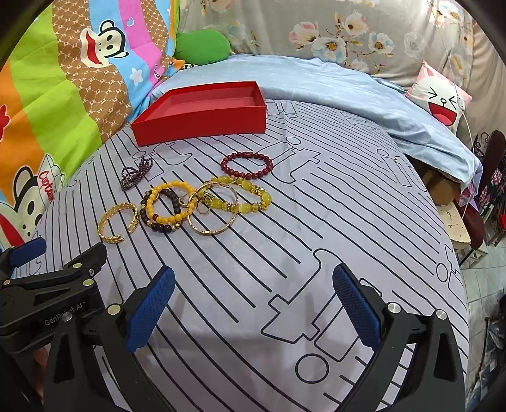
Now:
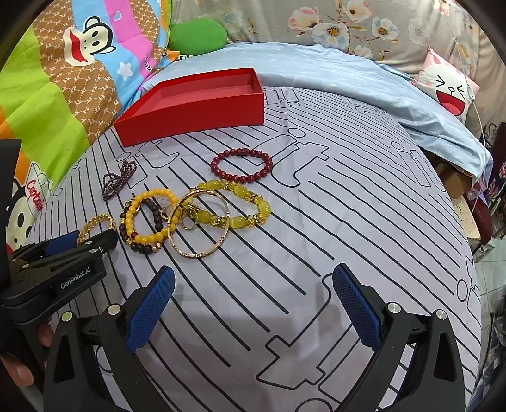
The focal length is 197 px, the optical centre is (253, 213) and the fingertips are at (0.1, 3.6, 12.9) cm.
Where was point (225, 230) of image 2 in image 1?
[234, 214]
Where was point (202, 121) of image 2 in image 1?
[210, 128]
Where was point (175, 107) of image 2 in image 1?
[185, 114]
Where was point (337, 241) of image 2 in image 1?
[326, 225]
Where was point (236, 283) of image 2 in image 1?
[243, 254]
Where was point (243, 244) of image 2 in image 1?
[249, 225]
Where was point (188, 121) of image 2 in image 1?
[198, 127]
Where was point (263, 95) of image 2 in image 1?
[265, 107]
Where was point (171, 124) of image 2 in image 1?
[183, 129]
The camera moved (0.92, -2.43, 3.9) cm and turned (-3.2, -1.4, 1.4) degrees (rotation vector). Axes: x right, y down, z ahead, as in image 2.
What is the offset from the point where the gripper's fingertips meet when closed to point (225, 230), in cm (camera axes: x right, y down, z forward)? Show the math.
Same point in image 1: (234, 214)
Lens distortion: small
Corrected for the turn = (234, 214) rotated by (3.2, 1.4, -1.4) degrees = (239, 203)
Parallax in y = 203 − 230 = -27 px
Pixels from centre = 203 − 213 = -10 px
Depth = (focal length × move down − pixels from centre × move ahead) ÷ parallax = (197 × (-2.43) − (-10) × 3.9) ÷ (-27) = (-478.71 − (-39)) ÷ (-27) = -439.71 ÷ (-27) = 16.3 cm
Right of the camera = (x − centre x) × depth ÷ focal length = (225 − 253) × 16.3 ÷ 197 = -2.3 cm
Down from the camera = (y − centre y) × depth ÷ focal length = (230 − 213) × 16.3 ÷ 197 = 1.4 cm
Offset = (right, down, depth) − fingertips = (-2.3, 1.4, 16.3) − (0.1, 3.6, 12.9) = (-2.4, -2.2, 3.4) cm
Between the fingers? no
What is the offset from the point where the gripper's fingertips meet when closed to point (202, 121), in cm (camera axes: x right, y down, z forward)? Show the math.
Same point in image 1: (210, 128)
Lens distortion: too large to triangulate
Estimated depth ≈ 25.4 cm
Right of the camera ≈ -7.4 cm
Down from the camera ≈ -13.1 cm
Offset = (right, down, depth) − fingertips = (-7.4, -13.1, 25.4) − (0.1, 3.6, 12.9) = (-7.5, -16.7, 12.5) cm
Between the fingers? no
